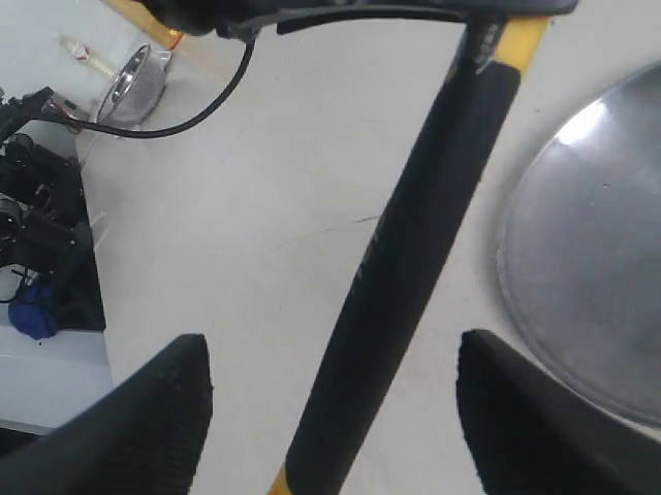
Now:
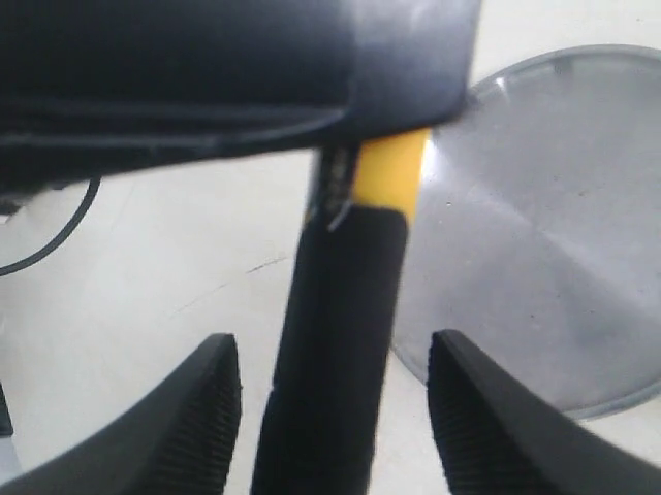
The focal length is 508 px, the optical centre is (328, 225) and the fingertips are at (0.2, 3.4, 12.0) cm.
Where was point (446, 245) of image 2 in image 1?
[596, 231]
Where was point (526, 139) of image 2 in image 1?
out of view
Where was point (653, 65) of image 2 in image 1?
out of view
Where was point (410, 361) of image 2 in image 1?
[534, 342]
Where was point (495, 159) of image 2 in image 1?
out of view
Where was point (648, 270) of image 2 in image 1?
out of view
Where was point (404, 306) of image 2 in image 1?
[535, 285]
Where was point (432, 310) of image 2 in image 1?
[569, 297]
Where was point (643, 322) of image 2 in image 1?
out of view
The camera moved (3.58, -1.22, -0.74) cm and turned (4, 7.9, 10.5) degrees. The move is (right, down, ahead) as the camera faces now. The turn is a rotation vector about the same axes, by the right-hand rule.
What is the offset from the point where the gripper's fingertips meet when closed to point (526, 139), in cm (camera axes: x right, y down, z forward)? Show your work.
In image 1: out of view, so can't triangulate
Estimated depth ≈ 30.6 cm
Right of the camera = (x - centre x) × depth / focal length = (526 - 328) × 30.6 / 508 = 11.9 cm
Down from the camera = (y - centre y) × depth / focal length = (139 - 225) × 30.6 / 508 = -5.2 cm
From the fingertips = (right, down, depth) - fingertips = (11.9, -5.2, 30.6) - (0.2, 3.4, 12.0) = (11.7, -8.6, 18.6) cm
Between the fingers? no
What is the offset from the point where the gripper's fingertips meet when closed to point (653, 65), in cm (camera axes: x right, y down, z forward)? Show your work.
In image 1: out of view, so can't triangulate
Estimated depth ≈ 26.2 cm
Right of the camera ≈ 16.6 cm
Down from the camera ≈ -8.2 cm
From the fingertips = (right, down, depth) - fingertips = (16.6, -8.2, 26.2) - (0.2, 3.4, 12.0) = (16.4, -11.6, 14.2) cm
Between the fingers? no
